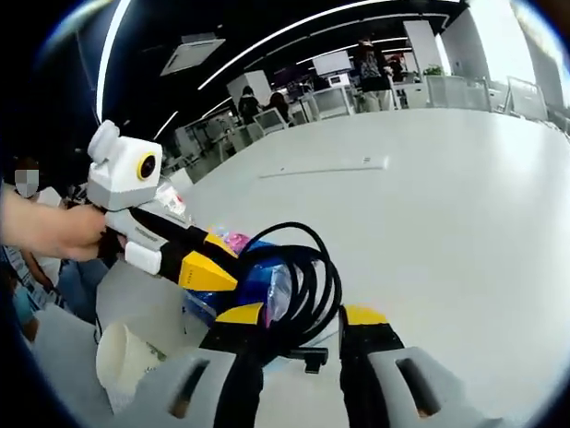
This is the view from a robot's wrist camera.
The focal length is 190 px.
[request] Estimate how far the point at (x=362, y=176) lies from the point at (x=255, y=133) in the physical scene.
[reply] 319 centimetres
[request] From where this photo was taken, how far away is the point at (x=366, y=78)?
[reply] 184 centimetres
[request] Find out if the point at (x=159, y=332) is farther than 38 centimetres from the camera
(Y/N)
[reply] N
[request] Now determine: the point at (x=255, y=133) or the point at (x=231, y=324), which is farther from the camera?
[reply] the point at (x=255, y=133)
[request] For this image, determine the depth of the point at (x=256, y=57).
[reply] 402 centimetres
